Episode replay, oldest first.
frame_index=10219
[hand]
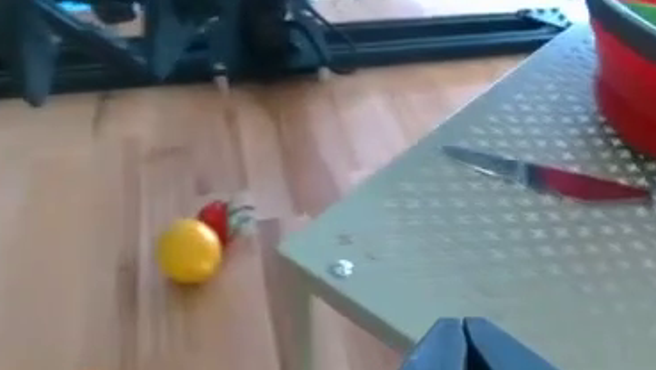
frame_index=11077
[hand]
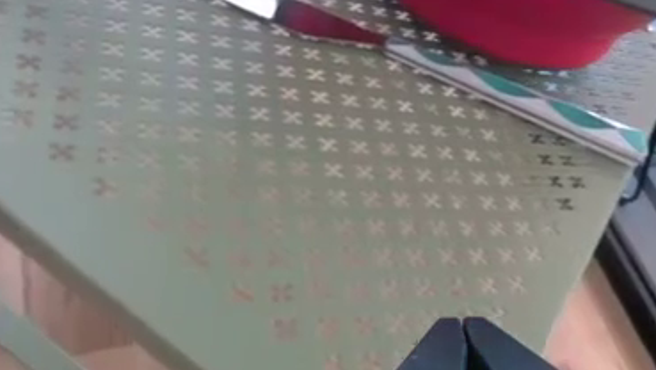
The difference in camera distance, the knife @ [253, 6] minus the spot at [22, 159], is 0.063 meters.
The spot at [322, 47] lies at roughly 0.233 meters from the camera.
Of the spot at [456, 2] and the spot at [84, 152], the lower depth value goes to the spot at [84, 152].
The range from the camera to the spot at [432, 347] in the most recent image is 0.086 meters.
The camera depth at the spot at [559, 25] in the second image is 0.220 meters.
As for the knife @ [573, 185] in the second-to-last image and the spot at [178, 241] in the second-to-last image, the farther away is the spot at [178, 241] in the second-to-last image.
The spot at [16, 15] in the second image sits 0.202 meters from the camera.
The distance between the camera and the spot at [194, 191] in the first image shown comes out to 0.513 meters.
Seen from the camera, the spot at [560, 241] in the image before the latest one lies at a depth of 0.250 meters.
